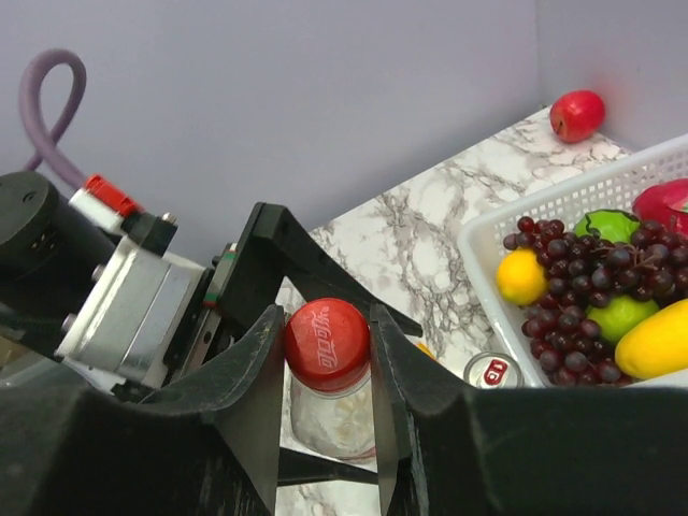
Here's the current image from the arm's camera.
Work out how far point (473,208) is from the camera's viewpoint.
695 mm

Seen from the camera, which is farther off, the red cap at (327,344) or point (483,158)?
Point (483,158)

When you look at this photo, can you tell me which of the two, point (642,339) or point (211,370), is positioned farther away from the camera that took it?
Point (642,339)

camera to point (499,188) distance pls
702 mm

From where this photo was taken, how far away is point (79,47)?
554 mm

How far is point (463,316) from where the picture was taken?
577 mm

